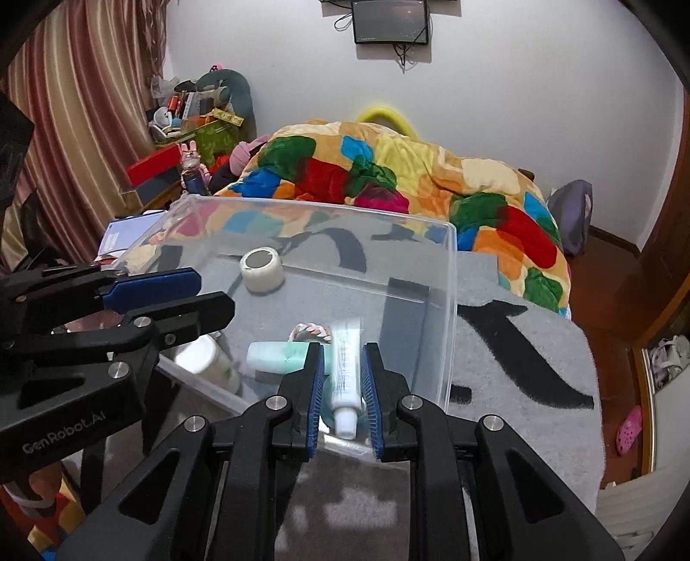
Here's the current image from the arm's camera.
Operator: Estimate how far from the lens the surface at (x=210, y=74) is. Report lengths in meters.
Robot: 1.238 m.
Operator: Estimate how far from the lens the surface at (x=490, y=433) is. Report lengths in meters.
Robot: 0.060 m.
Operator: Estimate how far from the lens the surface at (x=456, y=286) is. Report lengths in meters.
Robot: 0.136 m.
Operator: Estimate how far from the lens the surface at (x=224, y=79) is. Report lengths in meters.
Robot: 1.238 m.
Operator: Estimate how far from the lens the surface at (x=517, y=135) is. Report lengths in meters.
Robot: 1.089 m.
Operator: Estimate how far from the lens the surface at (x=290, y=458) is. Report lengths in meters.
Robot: 0.065 m.
